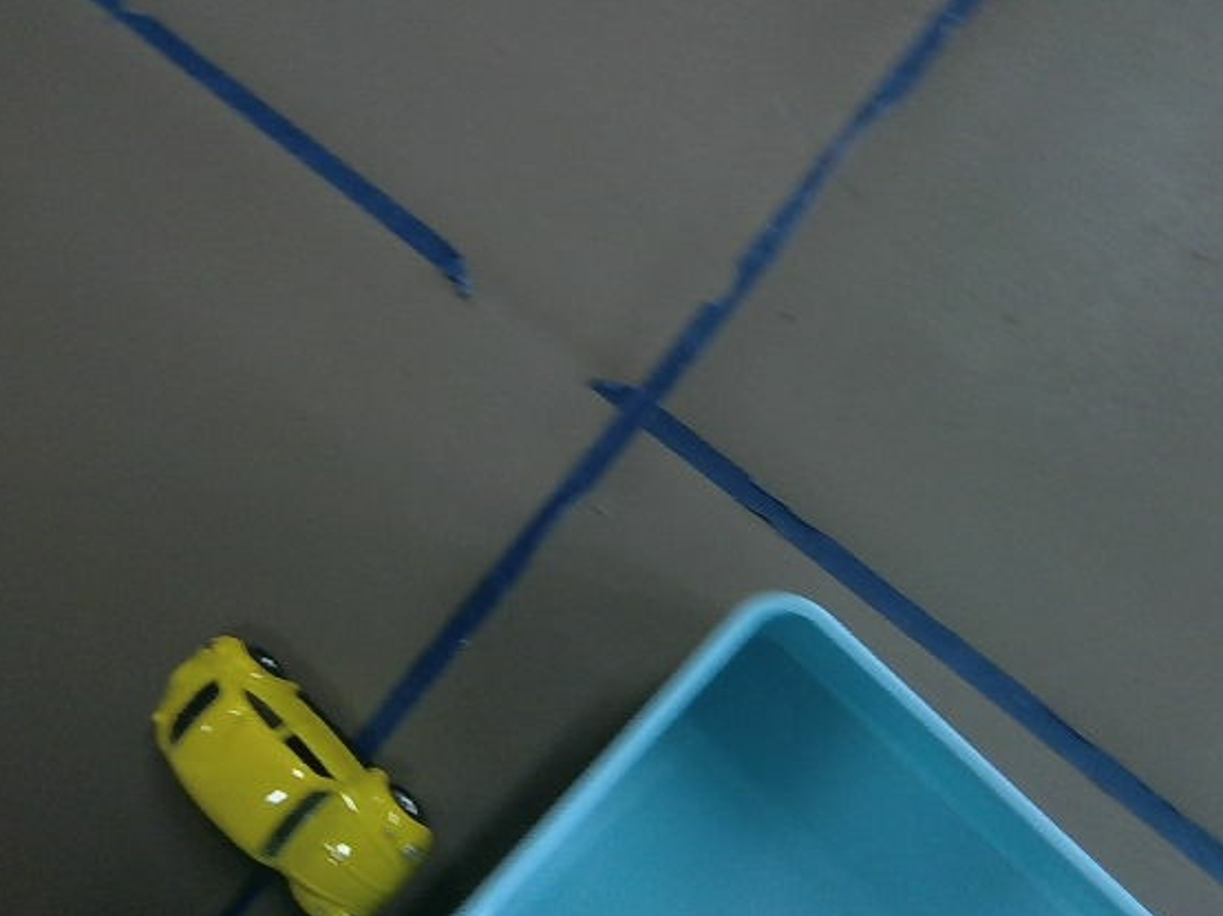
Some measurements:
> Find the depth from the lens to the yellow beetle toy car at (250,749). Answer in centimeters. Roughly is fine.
34
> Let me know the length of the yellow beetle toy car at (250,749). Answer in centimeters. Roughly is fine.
11
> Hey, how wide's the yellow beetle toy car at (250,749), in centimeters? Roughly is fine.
5
